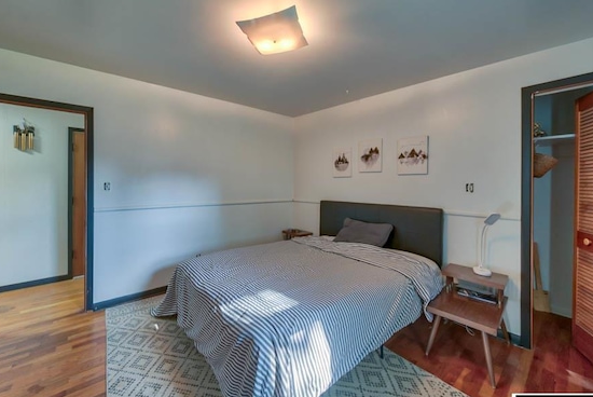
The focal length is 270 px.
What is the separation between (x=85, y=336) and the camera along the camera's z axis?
7.44 feet

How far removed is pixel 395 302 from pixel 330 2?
2.12m

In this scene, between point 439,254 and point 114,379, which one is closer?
point 114,379

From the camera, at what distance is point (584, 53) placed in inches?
85.4

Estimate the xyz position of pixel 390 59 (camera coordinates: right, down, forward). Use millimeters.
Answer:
(834, -1251, 2414)

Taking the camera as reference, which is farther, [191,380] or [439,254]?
[439,254]

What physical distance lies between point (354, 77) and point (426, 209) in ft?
5.18

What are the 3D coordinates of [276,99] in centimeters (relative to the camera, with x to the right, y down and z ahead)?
(-29, -133, 351)

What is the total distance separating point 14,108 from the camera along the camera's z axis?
300 centimetres

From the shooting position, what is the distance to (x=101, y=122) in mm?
2616

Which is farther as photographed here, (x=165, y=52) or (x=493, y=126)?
(x=493, y=126)

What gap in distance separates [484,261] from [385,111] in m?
1.88

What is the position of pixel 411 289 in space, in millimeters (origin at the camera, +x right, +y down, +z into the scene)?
(917, 733, 2274)

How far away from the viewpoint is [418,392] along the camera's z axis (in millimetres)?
1872

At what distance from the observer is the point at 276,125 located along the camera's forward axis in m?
4.26

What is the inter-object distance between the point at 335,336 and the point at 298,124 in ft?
11.4

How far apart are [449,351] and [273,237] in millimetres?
2642

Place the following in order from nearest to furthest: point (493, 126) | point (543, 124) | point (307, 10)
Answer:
1. point (307, 10)
2. point (493, 126)
3. point (543, 124)

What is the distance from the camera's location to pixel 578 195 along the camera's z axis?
92.4 inches

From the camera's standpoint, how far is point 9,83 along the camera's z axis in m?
2.12

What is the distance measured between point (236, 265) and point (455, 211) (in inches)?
87.2

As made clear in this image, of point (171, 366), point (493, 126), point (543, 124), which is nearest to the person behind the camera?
point (171, 366)

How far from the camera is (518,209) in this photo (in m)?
2.47
